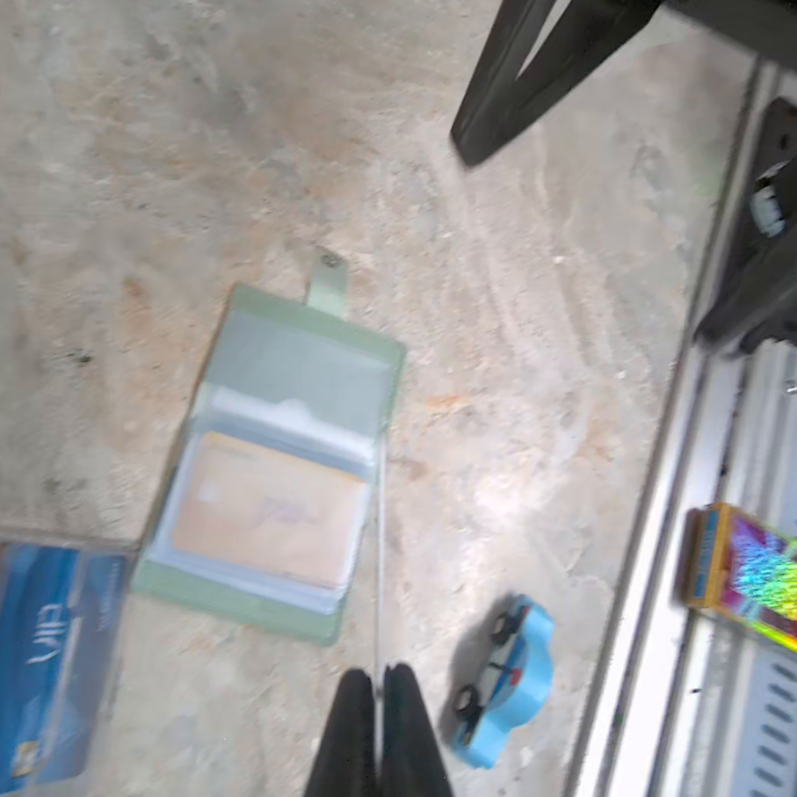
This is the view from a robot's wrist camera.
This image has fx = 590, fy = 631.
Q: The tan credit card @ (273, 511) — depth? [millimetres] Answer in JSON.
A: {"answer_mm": 298}
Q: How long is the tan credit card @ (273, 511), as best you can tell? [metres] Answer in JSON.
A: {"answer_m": 0.088}
